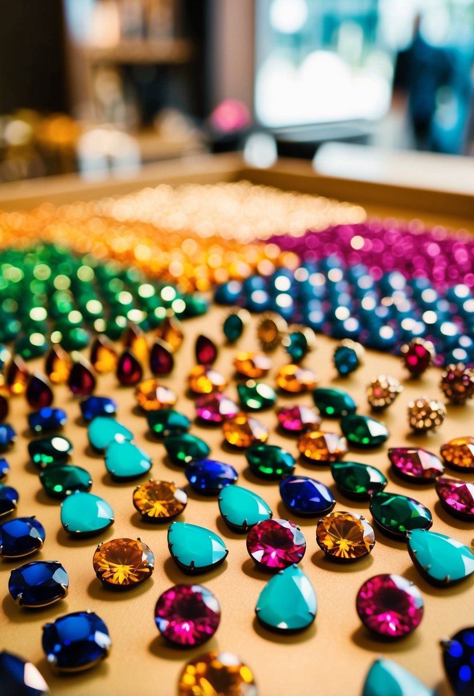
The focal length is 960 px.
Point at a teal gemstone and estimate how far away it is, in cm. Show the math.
Pixel: (287, 601)
Edges: (273, 629), (302, 571)
Apparent span = √((302 - 273)² + (629 - 571)²) = 65 px
True span ≈ 1.3 cm
Distance from the camera = focal length · true span / apparent span = 960 · 1.3 / 65 = 19.2 cm
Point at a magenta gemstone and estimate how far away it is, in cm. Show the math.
Pixel: (390, 605)
Edges: (358, 590), (421, 621)
Apparent span = √((421 - 358)² + (621 - 590)²) = 70 px
True span ≈ 1.3 cm
Distance from the camera = focal length · true span / apparent span = 960 · 1.3 / 70 = 17.8 cm
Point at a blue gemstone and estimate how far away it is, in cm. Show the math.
Pixel: (76, 641)
Edges: (44, 650), (108, 632)
Apparent span = √((108 - 44)² + (650 - 632)²) = 66 px
True span ≈ 1.3 cm
Distance from the camera = focal length · true span / apparent span = 960 · 1.3 / 66 = 18.9 cm
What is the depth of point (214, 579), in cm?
20.4
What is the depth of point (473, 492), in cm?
22.1
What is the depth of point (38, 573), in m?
0.197
